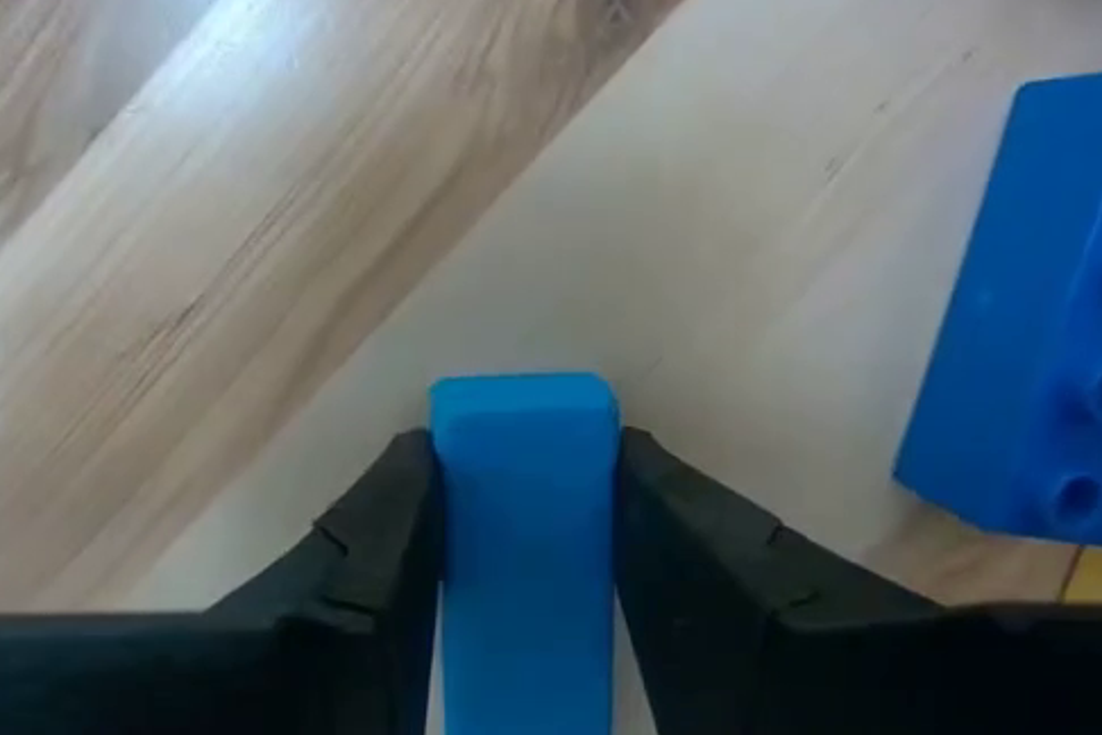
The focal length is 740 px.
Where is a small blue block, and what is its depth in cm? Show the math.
Location: (1037, 441)
Edge pixels: (1032, 85), (1032, 534)
Size in the image = 534 - 85 = 449 px
True size ≈ 6.3 cm
Depth = focal length · true size / size in the image = 740 · 6.3 / 449 = 10.4 cm
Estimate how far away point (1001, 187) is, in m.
0.11
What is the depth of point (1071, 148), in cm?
9.8
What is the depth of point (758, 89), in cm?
10.0
